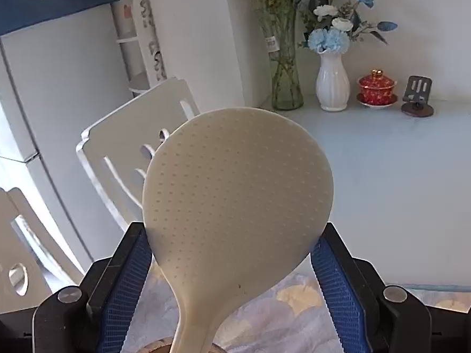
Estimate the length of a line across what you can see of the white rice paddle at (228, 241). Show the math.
True size: about 6.2 cm
Endpoints: (149, 166), (274, 284)
Size in pixels = sqrt((274 - 149)^2 + (284 - 166)^2) = 172 px
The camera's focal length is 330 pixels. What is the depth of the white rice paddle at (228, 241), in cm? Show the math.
Distance = focal length * true size / size in pixels = 330 * 6.2 / 172 = 11.9 cm
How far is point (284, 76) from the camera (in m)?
0.894
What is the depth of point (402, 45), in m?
0.779
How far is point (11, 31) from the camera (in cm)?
75.4
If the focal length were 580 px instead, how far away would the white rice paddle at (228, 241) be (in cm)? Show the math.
Distance = focal length * true size / size in pixels = 580 * 6.2 / 172 = 20.9 cm
